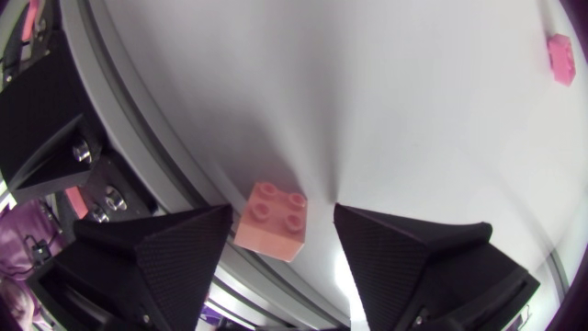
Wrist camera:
[INFO] distance camera to the salmon-pink brick at pixel (269, 221): 93 millimetres
[INFO] object width the salmon-pink brick at pixel (269, 221): 31 millimetres
